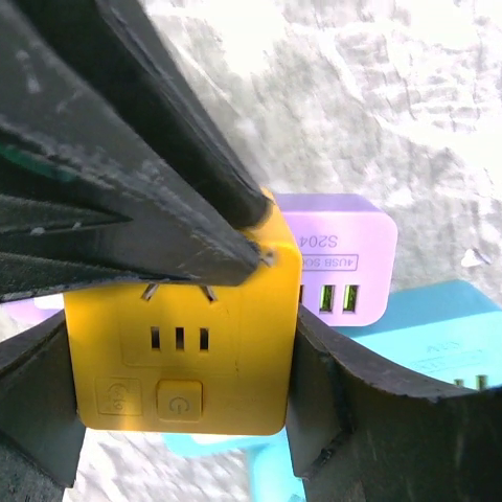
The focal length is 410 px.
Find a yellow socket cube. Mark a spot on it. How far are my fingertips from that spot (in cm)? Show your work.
Where the fingertips would meet: pixel (186, 299), depth ~ 14.9 cm
Yellow socket cube: pixel (182, 313), depth ~ 10.3 cm
Forward = object depth - fingertip depth = 10.3 - 14.9 = -4.6 cm
Right of the fingertips ~ 0.1 cm
Down from the fingertips ~ -0.2 cm
Total distance = sqrt(forward**2 + right**2 + down**2) = sqrt((-4.6)**2 + 0.1**2 + (-0.2)**2) = 4.6 cm
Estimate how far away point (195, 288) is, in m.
0.10
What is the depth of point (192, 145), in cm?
7.6
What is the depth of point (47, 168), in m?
0.05
